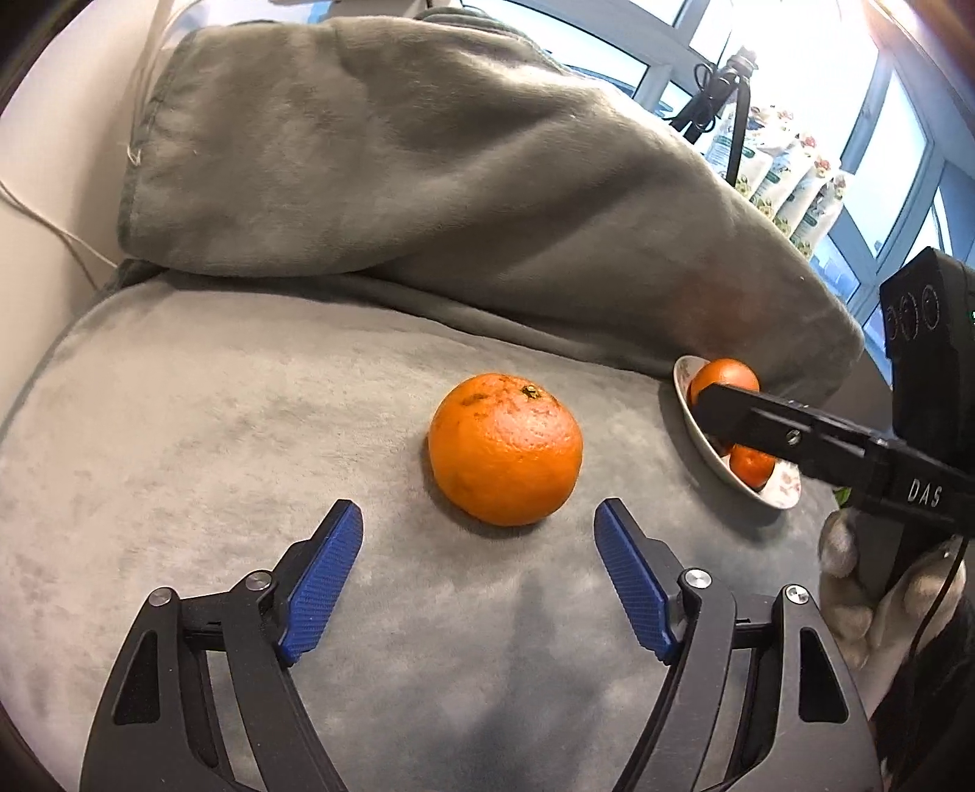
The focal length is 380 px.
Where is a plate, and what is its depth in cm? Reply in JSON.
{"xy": [783, 488], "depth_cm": 25.7}
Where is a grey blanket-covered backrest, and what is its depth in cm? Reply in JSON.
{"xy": [428, 166], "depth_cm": 18.7}
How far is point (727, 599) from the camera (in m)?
0.061
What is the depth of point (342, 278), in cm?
24.1
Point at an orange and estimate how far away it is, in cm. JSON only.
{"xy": [506, 449], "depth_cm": 14.5}
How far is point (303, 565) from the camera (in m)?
0.078
